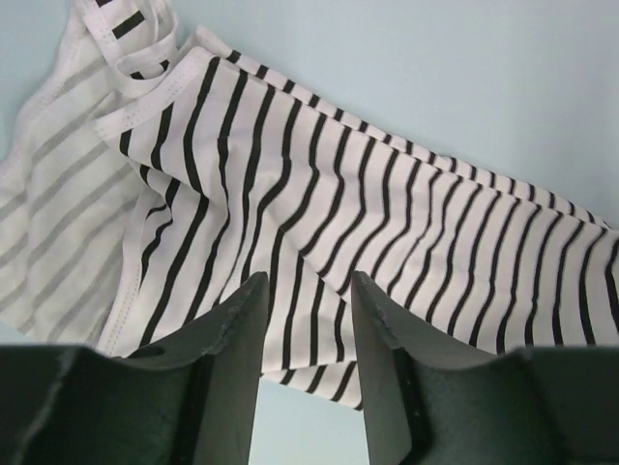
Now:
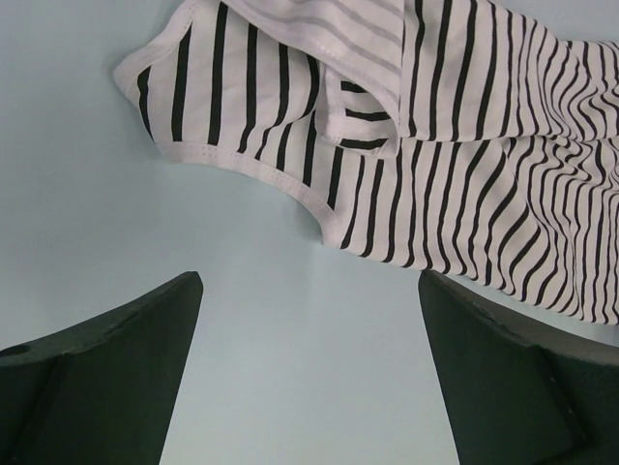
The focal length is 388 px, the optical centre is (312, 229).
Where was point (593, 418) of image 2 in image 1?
on the gripper
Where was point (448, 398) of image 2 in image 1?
on the gripper
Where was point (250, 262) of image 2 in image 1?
hidden
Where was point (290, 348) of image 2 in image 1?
[266, 404]
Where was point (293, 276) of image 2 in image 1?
hidden
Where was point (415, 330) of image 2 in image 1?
hidden
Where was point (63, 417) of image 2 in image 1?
on the gripper
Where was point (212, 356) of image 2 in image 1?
hidden
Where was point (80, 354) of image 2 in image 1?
on the gripper
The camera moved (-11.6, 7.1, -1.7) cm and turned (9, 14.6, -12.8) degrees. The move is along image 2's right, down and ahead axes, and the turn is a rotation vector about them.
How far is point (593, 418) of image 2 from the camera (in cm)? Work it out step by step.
Match in image 1: it moves with the camera, so can't triangulate
Depth by eye ≈ 6.2 cm
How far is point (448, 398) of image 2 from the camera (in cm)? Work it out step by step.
Match in image 1: it moves with the camera, so can't triangulate
Depth by eye ≈ 12.3 cm
